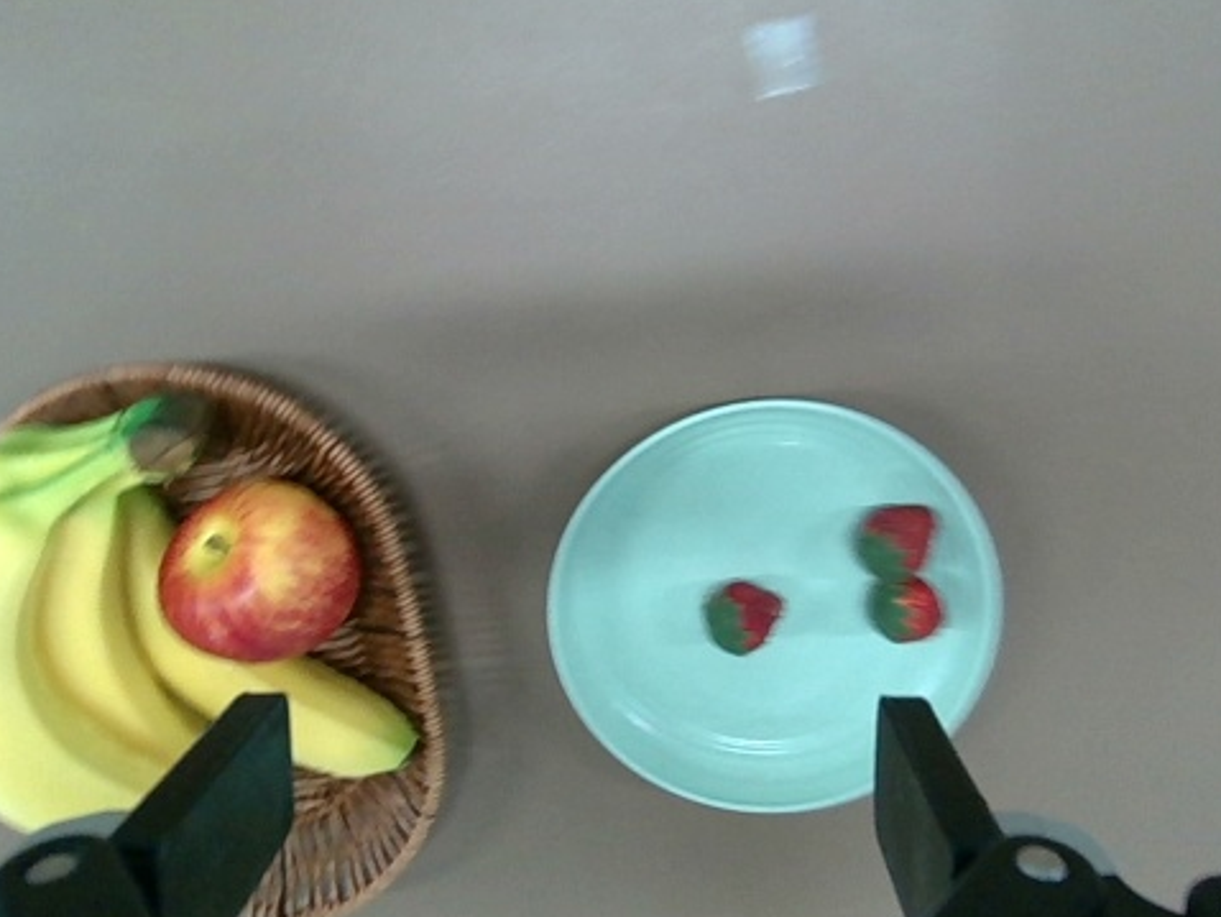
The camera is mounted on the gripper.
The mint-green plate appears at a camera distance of 17.7 inches.
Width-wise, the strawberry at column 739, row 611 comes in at 1.2 inches.
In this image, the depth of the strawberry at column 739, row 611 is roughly 16.9 inches.
